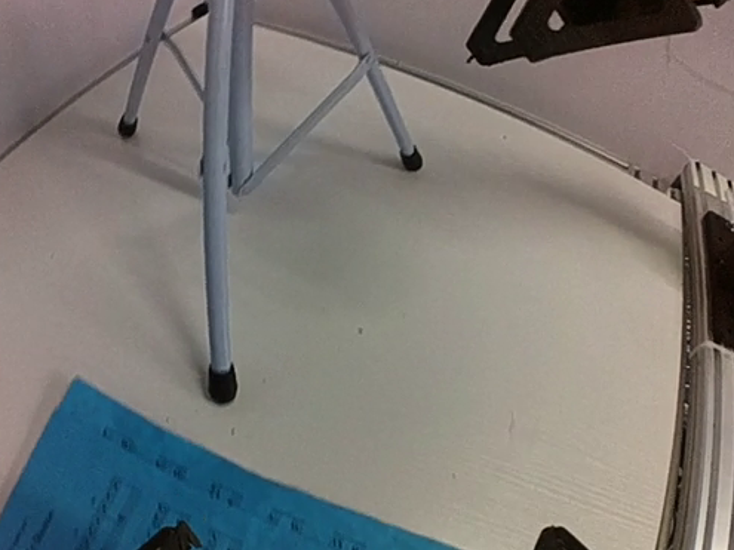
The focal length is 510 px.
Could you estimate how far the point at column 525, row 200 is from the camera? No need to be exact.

The point at column 525, row 200 sits 20 in from the camera.

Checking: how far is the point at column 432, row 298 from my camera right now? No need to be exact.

Measured from the camera, the point at column 432, row 298 is 16 in away.

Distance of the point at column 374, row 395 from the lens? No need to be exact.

By my estimate, the point at column 374, row 395 is 14 in from the camera.

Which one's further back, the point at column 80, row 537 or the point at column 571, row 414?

Of the point at column 80, row 537 and the point at column 571, row 414, the more remote from the camera is the point at column 571, row 414.

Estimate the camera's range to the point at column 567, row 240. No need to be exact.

The point at column 567, row 240 lies at roughly 19 in from the camera.

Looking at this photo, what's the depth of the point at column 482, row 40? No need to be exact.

The range from the camera to the point at column 482, row 40 is 9 in.

